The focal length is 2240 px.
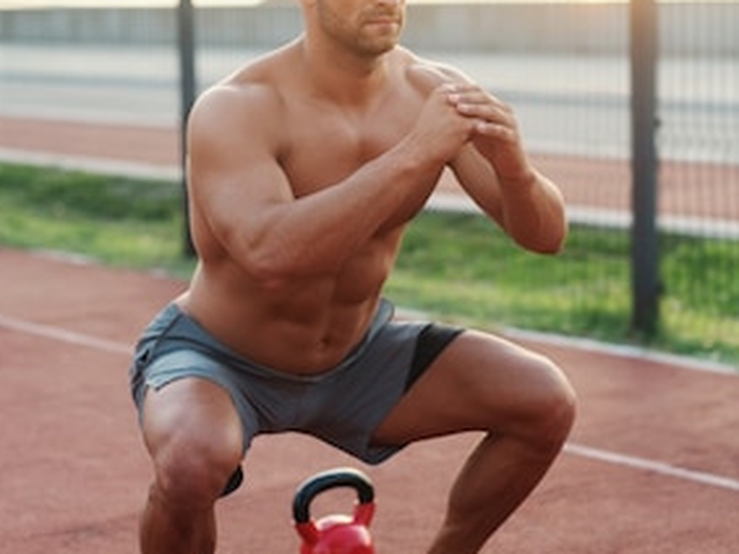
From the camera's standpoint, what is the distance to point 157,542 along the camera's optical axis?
515 cm

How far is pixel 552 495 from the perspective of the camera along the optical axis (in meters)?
7.56

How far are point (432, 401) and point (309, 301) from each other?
0.45m

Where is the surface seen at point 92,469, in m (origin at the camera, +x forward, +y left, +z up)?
(8.10, 1.00, -0.70)

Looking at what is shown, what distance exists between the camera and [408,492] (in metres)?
7.69

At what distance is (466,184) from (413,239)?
30.2 feet

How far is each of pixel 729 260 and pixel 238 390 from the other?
7639mm

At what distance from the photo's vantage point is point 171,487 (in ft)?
16.5

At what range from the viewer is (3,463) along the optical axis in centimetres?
821

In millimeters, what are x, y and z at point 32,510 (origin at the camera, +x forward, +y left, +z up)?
(7443, 1121, -778)

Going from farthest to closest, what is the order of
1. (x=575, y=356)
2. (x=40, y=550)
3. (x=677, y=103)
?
(x=677, y=103) → (x=575, y=356) → (x=40, y=550)

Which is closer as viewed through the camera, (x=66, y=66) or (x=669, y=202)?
(x=669, y=202)

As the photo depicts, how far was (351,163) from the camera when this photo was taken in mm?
5286

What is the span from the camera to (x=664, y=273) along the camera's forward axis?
12530 millimetres

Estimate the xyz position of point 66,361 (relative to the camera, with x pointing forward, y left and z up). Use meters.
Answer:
(10.40, 1.41, -0.39)

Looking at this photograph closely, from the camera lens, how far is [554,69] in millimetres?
29329

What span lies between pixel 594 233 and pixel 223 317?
8.55 m

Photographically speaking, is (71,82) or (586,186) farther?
(71,82)

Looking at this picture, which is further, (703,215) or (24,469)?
(703,215)

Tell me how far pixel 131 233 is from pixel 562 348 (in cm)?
580

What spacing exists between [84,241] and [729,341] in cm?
559

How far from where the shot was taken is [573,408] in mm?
5595

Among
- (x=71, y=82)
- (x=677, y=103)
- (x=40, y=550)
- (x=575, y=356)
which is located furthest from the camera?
(x=71, y=82)
